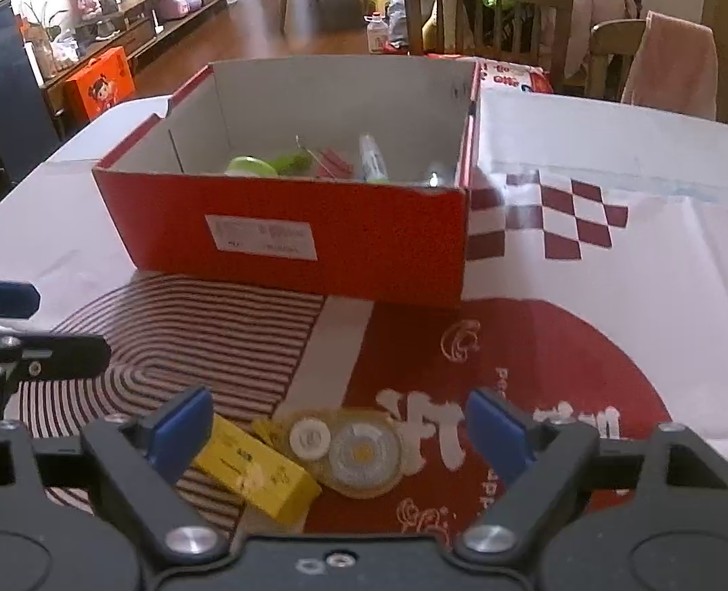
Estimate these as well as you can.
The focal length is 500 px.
How far from the camera would you say point <321, 336> is in mm? A rough figure will do.
=> It's about 351 mm away.
Measure the straight-line distance from point <259, 153> to point <547, 357>. Report lengths in mm. A rough figure will do.
=> Best guess: 372 mm.
depth of point <531, 230>
Report lengths in mm. A rough figure will do.
=> Roughly 397 mm.
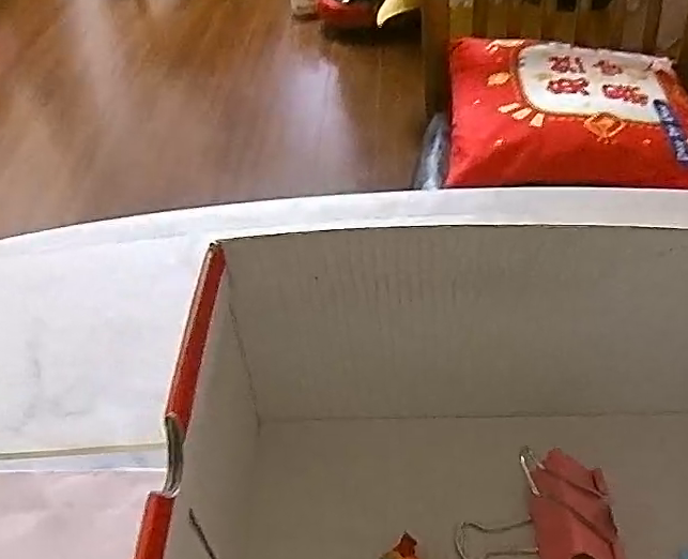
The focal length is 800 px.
How far from the camera would you say point <671, 159> is in mm? A rough figure will do.
=> It's about 904 mm away.
Measure the straight-line distance from point <671, 159> to point <646, 411>. Report lengths in mm. A rough figure will do.
=> Best guess: 643 mm.
depth of point <178, 47>
Report lengths in mm. A rough figure will do.
=> Roughly 2575 mm.
